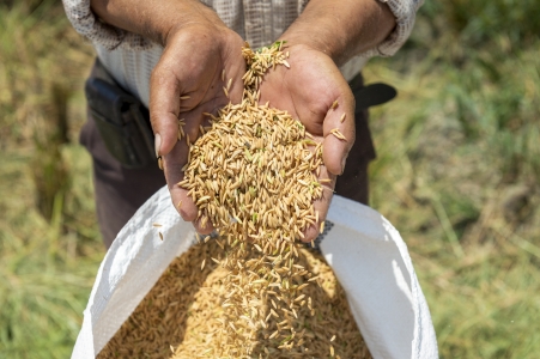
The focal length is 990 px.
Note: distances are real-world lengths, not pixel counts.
<question>What's the as-the-crow-flies distance from pixel 226,89 to pixel 117,263?</question>
<answer>230mm</answer>
<question>What depth does the camera see pixel 387,235 at?</question>
<answer>1142mm</answer>
<question>How far from the camera would you say the dark pouch on belt at pixel 121,123 is?</question>
<answer>1199mm</answer>
